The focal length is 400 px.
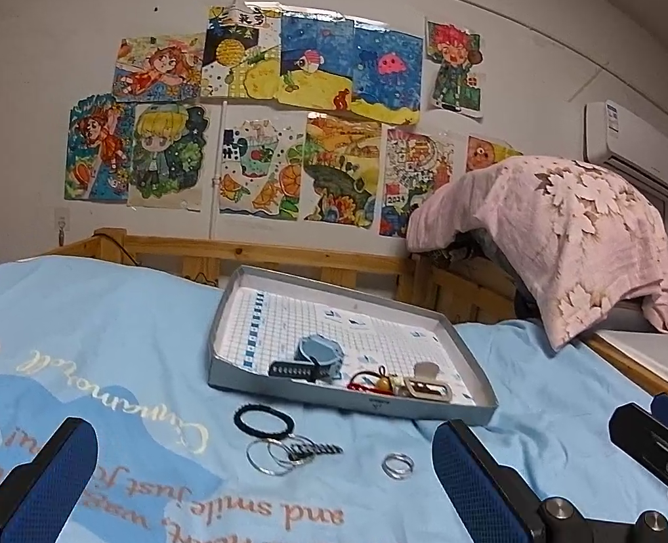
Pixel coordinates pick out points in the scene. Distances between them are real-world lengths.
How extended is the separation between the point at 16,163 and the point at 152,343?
1.26 metres

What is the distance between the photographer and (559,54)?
137.5 cm

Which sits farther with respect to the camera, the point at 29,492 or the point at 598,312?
the point at 598,312

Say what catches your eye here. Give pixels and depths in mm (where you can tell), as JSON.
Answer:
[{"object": "black elastic hair band", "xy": [263, 419]}, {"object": "grid-paper liner", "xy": [487, 408], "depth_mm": 439}, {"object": "dark beaded clip", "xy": [312, 450], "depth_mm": 350}, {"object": "dark strap", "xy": [291, 369], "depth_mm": 386}]

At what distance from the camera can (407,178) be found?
1.36m

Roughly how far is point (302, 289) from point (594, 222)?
0.57 meters

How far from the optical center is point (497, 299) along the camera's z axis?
0.95 m

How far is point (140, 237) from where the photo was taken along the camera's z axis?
1226 millimetres

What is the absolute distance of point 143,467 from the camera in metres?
0.26

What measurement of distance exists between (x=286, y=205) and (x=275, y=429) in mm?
1013

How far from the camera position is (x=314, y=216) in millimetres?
1330

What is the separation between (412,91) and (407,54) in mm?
143

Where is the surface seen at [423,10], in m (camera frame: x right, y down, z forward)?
(0.370, -0.964, 1.255)

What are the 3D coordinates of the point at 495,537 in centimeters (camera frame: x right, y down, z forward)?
(3.8, 5.5, 6.8)

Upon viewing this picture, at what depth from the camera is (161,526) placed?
0.21m

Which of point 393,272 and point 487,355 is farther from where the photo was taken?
point 393,272

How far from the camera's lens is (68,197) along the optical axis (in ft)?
3.81

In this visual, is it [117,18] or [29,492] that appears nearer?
[29,492]
